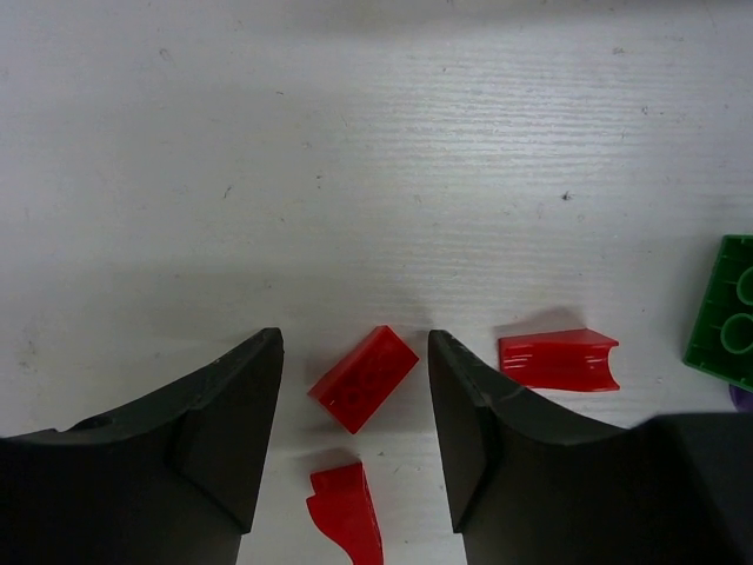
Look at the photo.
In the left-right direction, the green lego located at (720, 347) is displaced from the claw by 12 cm right.
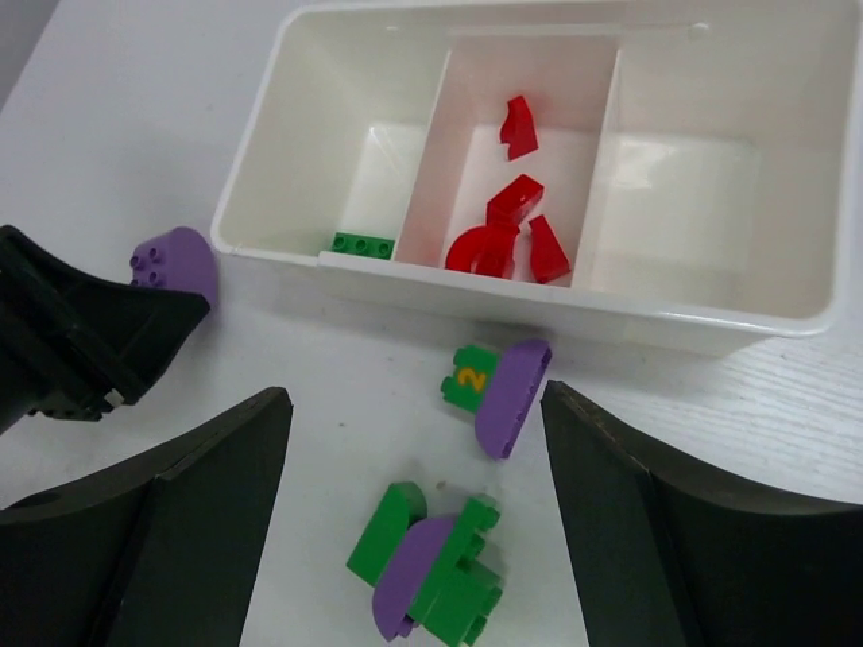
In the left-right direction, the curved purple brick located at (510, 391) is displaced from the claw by 4 cm right.
